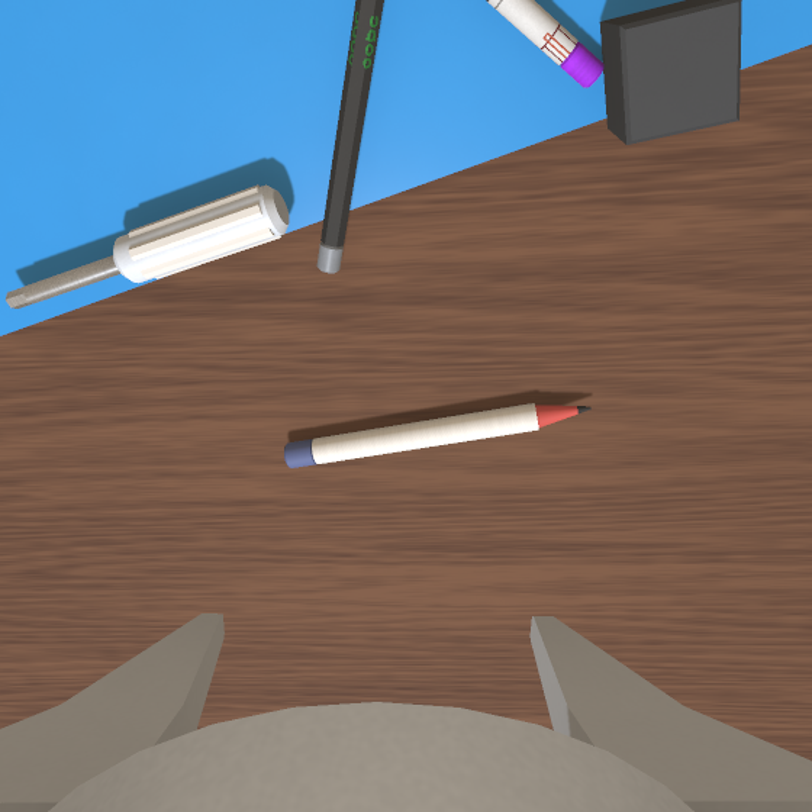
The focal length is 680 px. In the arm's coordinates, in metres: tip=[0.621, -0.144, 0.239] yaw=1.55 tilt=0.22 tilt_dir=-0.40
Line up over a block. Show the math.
Block: pixel (672, 68)
Going straight down, the gripper lands at: (423, 245)
Gap right in the picture: about 0.077 m
Gap up in the picture: about 0.073 m
Picture right, in the arm's axes = (cos(yaw), sin(yaw)) = (cos(1.55), sin(1.55)) = (0.021, 1.000)
Picture up, in the arm's axes = (-sin(yaw), cos(yaw)) = (-1.000, 0.021)
Move = gap right * picture right + gap up * picture up = 0.077 * (0.021, 1.000) + 0.073 * (-1.000, 0.021) = (-0.071, 0.079) m
New position = tip + move = (0.621, -0.144) + (-0.071, 0.079) = (0.550, -0.065) m
Length of the move = sqrt((-0.071)^2 + 0.079^2) = 0.106 m
Lined up before the move (within 0.02 m)? 0.106 >= 0.02, so no
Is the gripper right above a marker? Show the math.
Marker: pixel (427, 434)
Going straight down, the gripper lands at: (423, 245)
Gap right in the picture: about 0.006 m
Gap up in the picture: about -0.087 m
Picture right, in the arm's axes = (cos(yaw), sin(yaw)) = (cos(1.55), sin(1.55)) = (0.021, 1.000)
Picture up, in the arm's axes = (-sin(yaw), cos(yaw)) = (-1.000, 0.021)
Move = gap right * picture right + gap up * picture up = 0.006 * (0.021, 1.000) + (-0.087) * (-1.000, 0.021) = (0.087, 0.004) m
New position = tip + move = (0.621, -0.144) + (0.087, 0.004) = (0.708, -0.140) m
Length of the move = sqrt(0.087^2 + 0.004^2) = 0.087 m
Lined up (within 0.02 m)? 0.087 >= 0.02, so no
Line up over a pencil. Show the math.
Pencil: pixel (350, 131)
Going straight down, the gripper lands at: (423, 245)
Gap right in the picture: about -0.029 m
Gap up in the picture: about 0.045 m
Picture right, in the arm's axes = (cos(yaw), sin(yaw)) = (cos(1.55), sin(1.55)) = (0.021, 1.000)
Picture up, in the arm's axes = (-sin(yaw), cos(yaw)) = (-1.000, 0.021)
Move = gap right * picture right + gap up * picture up = -0.029 * (0.021, 1.000) + 0.045 * (-1.000, 0.021) = (-0.046, -0.028) m
New position = tip + move = (0.621, -0.144) + (-0.046, -0.028) = (0.575, -0.172) m
Length of the move = sqrt((-0.046)^2 + (-0.028)^2) = 0.054 m
Lined up before the move (within 0.02 m)? 0.054 >= 0.02, so no
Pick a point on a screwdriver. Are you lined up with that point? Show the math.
Screwdriver: pixel (176, 244)
Going straight down, the gripper lands at: (423, 245)
Gap right in the picture: about -0.097 m
Gap up in the picture: about 0.003 m
Picture right, in the arm's axes = (cos(yaw), sin(yaw)) = (cos(1.55), sin(1.55)) = (0.021, 1.000)
Picture up, in the arm's axes = (-sin(yaw), cos(yaw)) = (-1.000, 0.021)
Move = gap right * picture right + gap up * picture up = -0.097 * (0.021, 1.000) + 0.003 * (-1.000, 0.021) = (-0.005, -0.097) m
New position = tip + move = (0.621, -0.144) + (-0.005, -0.097) = (0.616, -0.241) m
Length of the move = sqrt((-0.005)^2 + (-0.097)^2) = 0.097 m
Lined up (within 0.02 m)? 0.097 >= 0.02, so no
